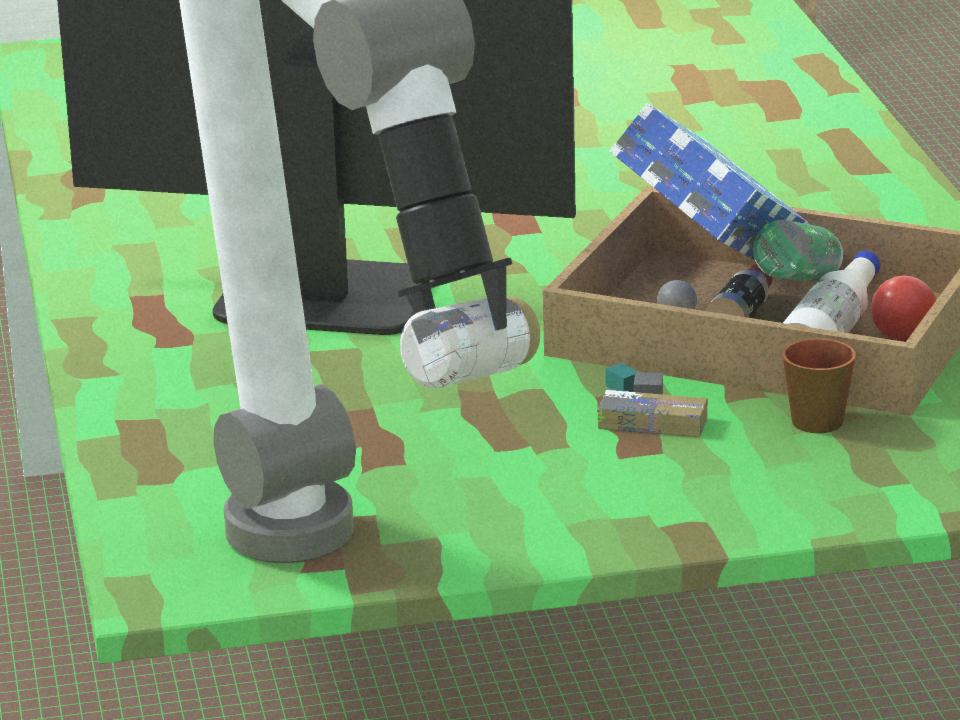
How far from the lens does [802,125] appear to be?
4.00 metres

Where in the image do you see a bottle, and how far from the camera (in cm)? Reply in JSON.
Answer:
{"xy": [742, 293], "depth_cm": 345.3}

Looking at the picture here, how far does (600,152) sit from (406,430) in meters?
0.76

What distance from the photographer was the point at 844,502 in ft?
10.23

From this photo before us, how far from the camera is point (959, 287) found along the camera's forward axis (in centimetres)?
338.3

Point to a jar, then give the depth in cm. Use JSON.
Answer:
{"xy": [797, 251], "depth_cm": 336.6}

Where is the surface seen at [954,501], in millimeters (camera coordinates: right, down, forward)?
(453, 135, 3115)

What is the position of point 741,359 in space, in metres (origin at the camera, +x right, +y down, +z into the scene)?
(0.267, -0.001, 3.334)

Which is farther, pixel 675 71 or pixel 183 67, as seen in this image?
pixel 675 71

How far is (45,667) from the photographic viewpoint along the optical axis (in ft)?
13.60

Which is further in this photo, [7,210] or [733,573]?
[7,210]

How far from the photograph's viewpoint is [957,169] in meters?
5.55

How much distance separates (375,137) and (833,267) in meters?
0.51

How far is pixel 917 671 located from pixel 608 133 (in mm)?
777

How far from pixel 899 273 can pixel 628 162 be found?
0.35m

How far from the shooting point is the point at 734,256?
3.62m

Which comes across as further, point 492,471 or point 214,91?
point 492,471

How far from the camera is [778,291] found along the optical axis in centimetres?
355.3

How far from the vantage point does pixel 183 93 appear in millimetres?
3504
